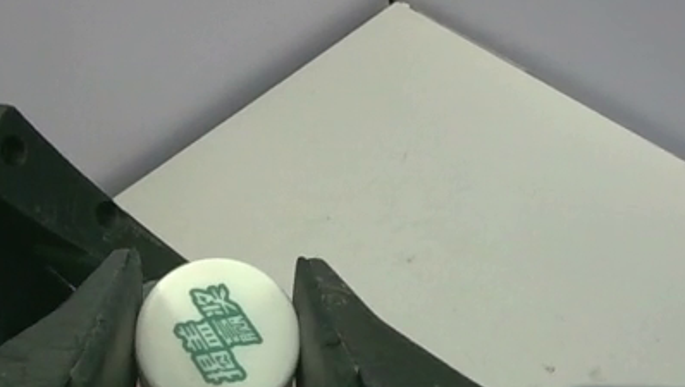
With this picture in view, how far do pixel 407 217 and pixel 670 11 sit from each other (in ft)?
1.011

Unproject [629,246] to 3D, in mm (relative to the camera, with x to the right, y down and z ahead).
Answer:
(267, 50, 754)

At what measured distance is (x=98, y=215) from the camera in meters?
0.196

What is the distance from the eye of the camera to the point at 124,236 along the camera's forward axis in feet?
0.649

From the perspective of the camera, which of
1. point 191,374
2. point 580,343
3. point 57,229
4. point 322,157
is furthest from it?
point 322,157

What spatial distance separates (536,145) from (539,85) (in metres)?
0.091

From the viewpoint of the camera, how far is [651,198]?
787 millimetres

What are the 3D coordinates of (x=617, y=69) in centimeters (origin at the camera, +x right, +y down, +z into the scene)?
(28.0, -12.9, 81.7)

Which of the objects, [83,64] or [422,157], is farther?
[422,157]

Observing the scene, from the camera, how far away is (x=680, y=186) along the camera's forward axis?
2.608 feet

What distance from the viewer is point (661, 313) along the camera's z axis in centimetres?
71.1

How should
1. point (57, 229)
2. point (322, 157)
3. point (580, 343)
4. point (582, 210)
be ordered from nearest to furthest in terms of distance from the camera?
point (57, 229), point (580, 343), point (582, 210), point (322, 157)

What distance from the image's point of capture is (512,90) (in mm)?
890

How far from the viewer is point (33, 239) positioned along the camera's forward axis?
184mm

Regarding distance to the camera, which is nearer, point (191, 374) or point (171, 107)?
point (191, 374)

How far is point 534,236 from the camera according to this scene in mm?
766

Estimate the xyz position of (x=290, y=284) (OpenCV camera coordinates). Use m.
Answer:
(-0.054, 0.090, 0.744)

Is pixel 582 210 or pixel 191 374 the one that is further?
pixel 582 210

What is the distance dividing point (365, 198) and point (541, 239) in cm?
17.7

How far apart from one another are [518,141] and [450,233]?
0.470 ft

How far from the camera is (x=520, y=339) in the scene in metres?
0.700

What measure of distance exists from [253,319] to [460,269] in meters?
0.638
